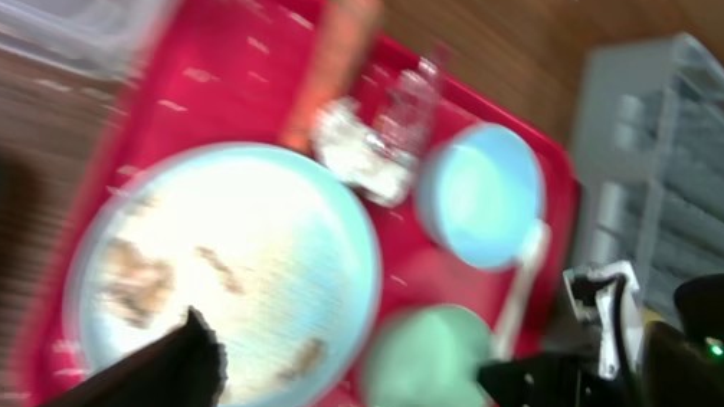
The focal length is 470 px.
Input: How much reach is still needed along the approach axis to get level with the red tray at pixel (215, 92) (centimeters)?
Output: The red tray at pixel (215, 92): 22.2 cm.
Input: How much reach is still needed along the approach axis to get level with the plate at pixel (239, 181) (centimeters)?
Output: The plate at pixel (239, 181): 20.1 cm.
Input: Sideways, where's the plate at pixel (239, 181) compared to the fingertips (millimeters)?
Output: Around 124 mm left.
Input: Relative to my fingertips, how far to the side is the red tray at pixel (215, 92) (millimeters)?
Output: From here, 139 mm left.
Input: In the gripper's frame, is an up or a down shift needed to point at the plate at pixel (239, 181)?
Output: It's down in the gripper's frame.
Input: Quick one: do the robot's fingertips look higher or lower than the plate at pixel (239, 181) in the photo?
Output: The robot's fingertips are lower in the photo.
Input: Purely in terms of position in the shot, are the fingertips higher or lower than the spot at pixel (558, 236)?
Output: In the shot, the fingertips appear lower than the spot at pixel (558, 236).
